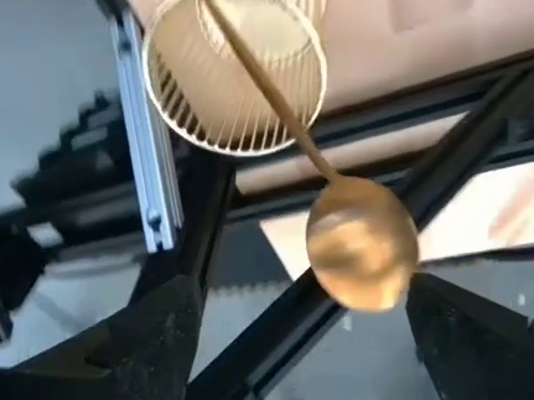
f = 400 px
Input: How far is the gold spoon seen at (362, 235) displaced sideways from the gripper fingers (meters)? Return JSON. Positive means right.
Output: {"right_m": 0.021}
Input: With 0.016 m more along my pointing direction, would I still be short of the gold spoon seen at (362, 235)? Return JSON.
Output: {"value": true}
